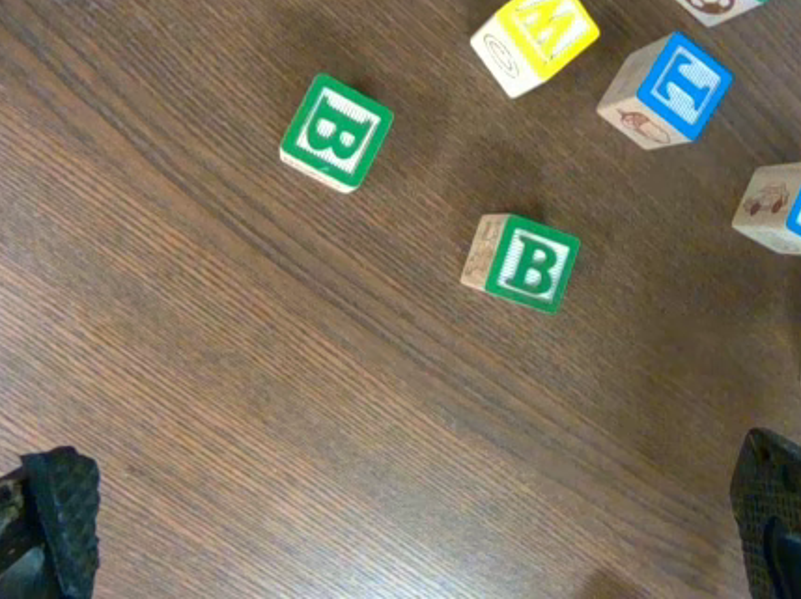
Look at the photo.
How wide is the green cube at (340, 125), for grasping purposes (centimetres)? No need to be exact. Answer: 3
